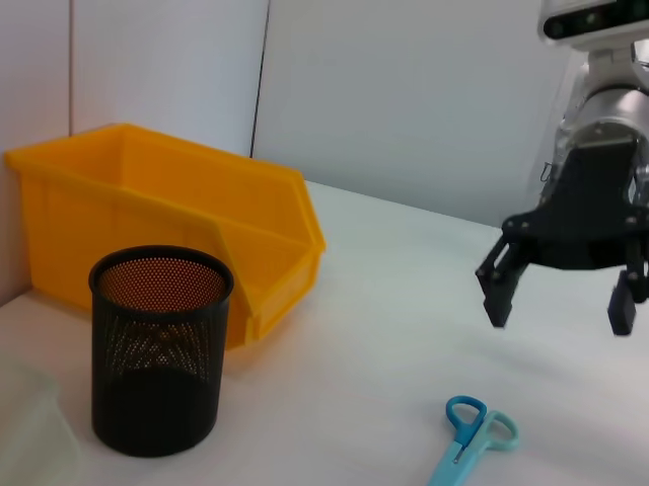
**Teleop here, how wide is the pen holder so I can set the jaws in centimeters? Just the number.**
7.5

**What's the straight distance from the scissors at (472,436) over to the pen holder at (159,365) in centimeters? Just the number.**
21.8

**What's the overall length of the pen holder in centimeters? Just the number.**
12.8

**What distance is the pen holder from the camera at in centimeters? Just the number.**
34.7

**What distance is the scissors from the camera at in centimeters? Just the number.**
42.4

